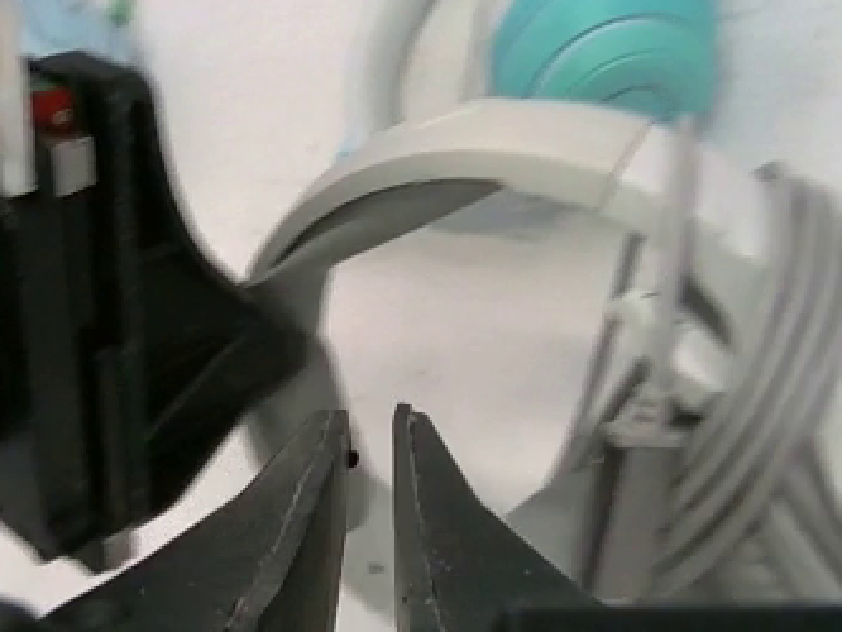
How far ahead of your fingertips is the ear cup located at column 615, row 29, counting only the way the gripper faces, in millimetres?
212 mm

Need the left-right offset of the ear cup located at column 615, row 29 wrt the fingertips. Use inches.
Right 3.0 in

